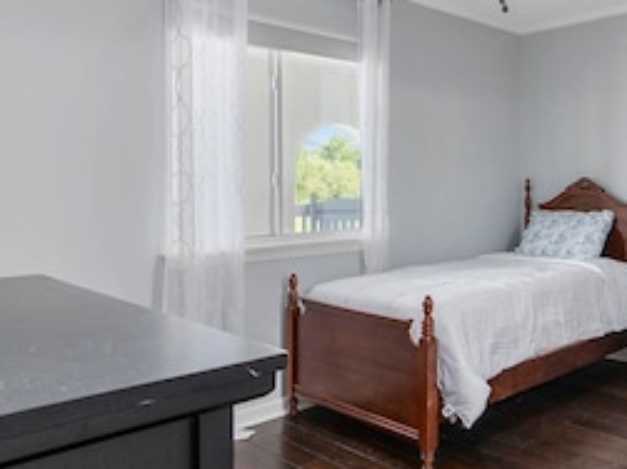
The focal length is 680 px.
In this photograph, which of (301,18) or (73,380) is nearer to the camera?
(73,380)

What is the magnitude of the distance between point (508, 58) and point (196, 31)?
247cm

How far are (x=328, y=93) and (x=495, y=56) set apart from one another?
1.48m

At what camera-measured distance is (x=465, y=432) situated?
3122 millimetres

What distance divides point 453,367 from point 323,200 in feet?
4.96

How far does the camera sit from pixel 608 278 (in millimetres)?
3633

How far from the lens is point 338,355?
10.7ft

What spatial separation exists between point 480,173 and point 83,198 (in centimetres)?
255

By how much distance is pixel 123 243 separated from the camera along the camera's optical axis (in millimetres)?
3225

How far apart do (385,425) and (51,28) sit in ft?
6.96

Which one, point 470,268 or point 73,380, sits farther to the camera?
point 470,268

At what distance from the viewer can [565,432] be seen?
9.89 ft

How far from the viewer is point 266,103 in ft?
12.2

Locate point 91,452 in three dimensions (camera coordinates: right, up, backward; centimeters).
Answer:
(-18, -19, -67)

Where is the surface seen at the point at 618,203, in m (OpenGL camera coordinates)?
(1.99, 0.20, -4.10)

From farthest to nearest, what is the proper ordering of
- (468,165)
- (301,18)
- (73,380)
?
(468,165) > (301,18) > (73,380)

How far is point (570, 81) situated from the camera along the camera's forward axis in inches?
174

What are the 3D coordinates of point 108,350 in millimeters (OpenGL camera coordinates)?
(-203, -121, -811)

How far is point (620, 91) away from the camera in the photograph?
4087mm

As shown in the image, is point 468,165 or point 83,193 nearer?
point 83,193

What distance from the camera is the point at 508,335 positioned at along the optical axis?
3.01m

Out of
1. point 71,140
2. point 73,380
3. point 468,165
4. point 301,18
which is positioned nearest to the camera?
point 73,380

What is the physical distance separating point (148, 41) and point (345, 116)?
1178 millimetres
